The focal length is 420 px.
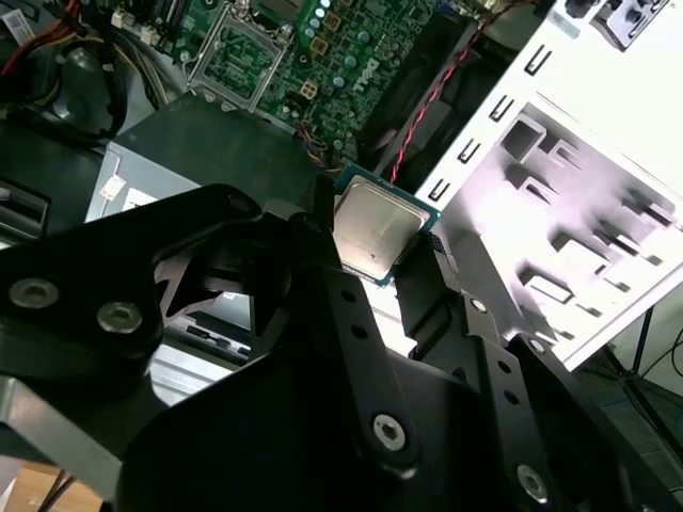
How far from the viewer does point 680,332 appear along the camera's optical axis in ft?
4.676

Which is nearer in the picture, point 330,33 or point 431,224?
point 431,224

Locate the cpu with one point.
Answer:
(375, 226)

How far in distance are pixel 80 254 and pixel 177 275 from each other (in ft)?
0.071

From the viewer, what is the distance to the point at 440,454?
7.1cm

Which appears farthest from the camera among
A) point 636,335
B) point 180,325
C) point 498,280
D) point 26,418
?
point 636,335

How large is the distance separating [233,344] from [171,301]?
0.564 ft

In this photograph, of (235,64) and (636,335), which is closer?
(235,64)

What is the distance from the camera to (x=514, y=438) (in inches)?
2.92

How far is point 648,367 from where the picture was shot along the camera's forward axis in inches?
59.96

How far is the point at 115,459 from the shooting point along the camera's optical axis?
5.7cm

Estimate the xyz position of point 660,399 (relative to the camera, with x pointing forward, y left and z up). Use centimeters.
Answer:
(169.5, -129.7, -59.3)

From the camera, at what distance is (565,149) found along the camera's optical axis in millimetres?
338

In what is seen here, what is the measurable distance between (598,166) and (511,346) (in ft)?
1.073

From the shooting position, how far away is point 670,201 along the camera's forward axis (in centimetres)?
38.9

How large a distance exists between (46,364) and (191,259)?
0.137 ft

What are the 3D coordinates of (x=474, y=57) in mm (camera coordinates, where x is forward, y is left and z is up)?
(186, -59, 87)

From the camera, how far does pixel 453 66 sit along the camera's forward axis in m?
0.179
